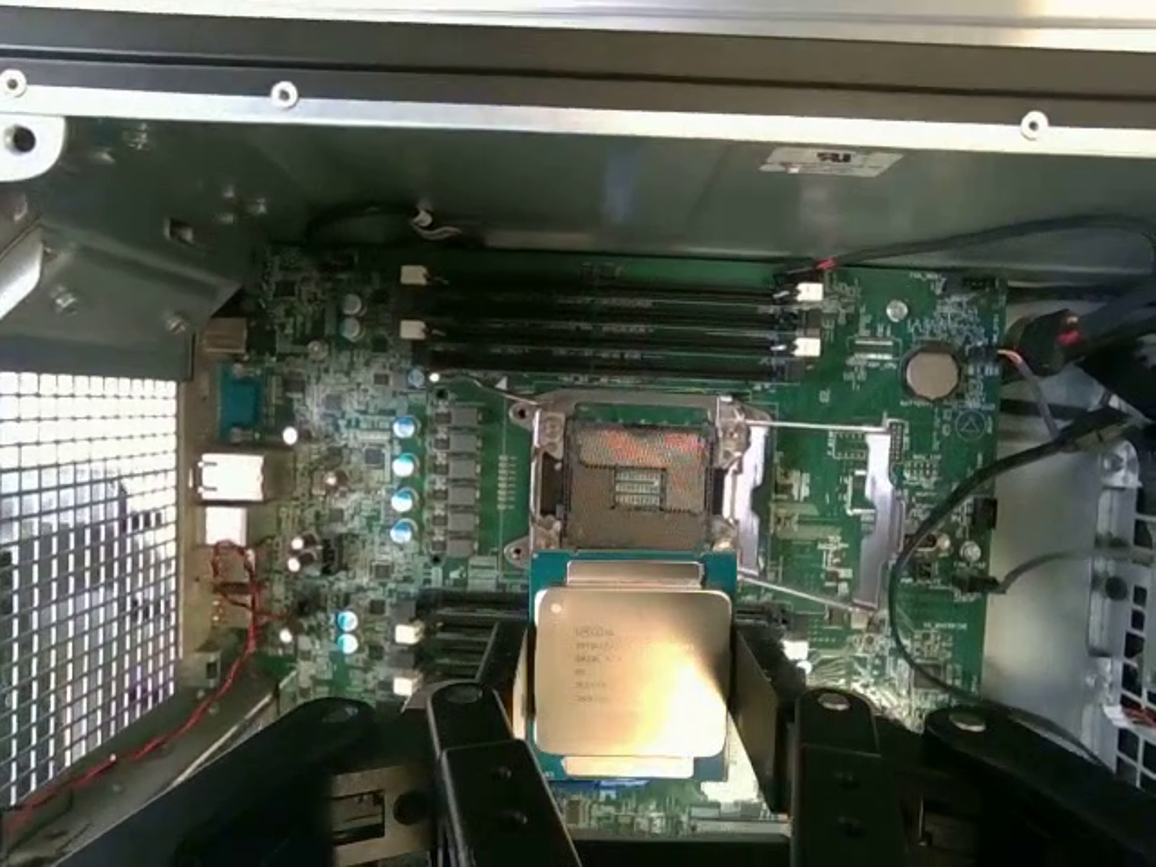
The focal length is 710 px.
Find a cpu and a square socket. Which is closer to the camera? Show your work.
Cpu: at (627, 678), depth ≈ 13.9 cm
Square socket: at (636, 477), depth ≈ 27.9 cm
Compare the depths: 13.9 < 27.9
Closer: cpu
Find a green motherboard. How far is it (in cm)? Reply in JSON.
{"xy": [345, 470], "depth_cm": 28.6}
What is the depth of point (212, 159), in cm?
17.8
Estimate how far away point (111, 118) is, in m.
0.132
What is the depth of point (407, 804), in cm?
9.7
